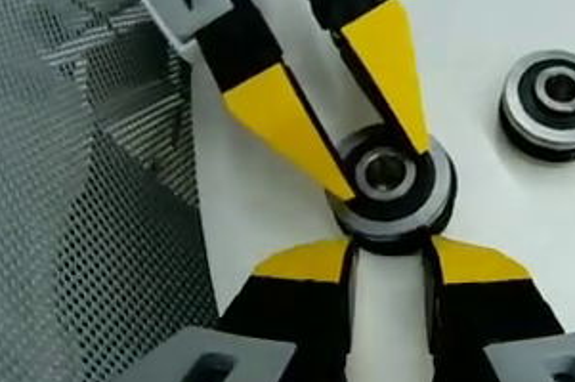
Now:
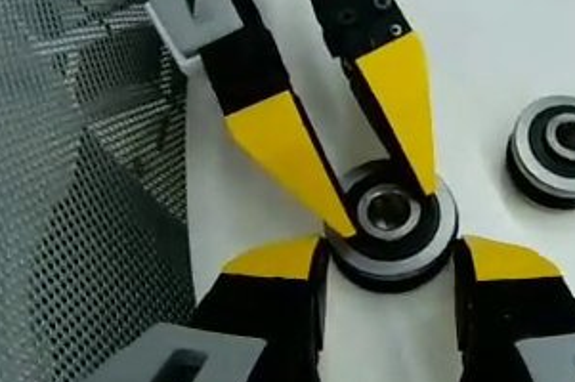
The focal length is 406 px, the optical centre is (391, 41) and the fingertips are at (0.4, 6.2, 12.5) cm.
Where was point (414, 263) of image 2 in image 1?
[412, 222]
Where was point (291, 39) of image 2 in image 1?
[283, 18]
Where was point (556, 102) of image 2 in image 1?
[545, 56]
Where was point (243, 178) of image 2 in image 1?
[247, 154]
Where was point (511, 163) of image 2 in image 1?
[503, 118]
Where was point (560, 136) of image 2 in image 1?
[549, 89]
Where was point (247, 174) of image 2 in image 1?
[249, 149]
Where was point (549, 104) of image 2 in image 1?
[538, 58]
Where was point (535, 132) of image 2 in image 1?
[525, 87]
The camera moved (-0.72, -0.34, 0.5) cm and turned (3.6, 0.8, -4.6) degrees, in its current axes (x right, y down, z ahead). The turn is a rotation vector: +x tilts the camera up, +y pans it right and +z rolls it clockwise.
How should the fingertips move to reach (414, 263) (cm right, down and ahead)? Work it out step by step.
Match in image 1: (412, 222)
Lens distortion: too large to triangulate
Depth ≈ 10.6 cm
Right of the camera ≈ 0.7 cm
Down from the camera ≈ 6.5 cm
Offset = (right, down, depth) − fingertips = (0.7, 6.5, 10.6) − (0.4, 6.2, 12.5) = (0.3, 0.3, -1.9) cm
Would the fingertips close on that exact spot? yes
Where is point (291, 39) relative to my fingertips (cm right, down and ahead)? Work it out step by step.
Match in image 1: (283, 18)
Lens distortion: too large to triangulate
Depth ≈ 20.5 cm
Right of the camera ≈ -5.2 cm
Down from the camera ≈ -0.1 cm
Offset = (right, down, depth) − fingertips = (-5.2, -0.1, 20.5) − (0.4, 6.2, 12.5) = (-5.6, -6.3, 8.0) cm
Would the fingertips close on that exact spot? no
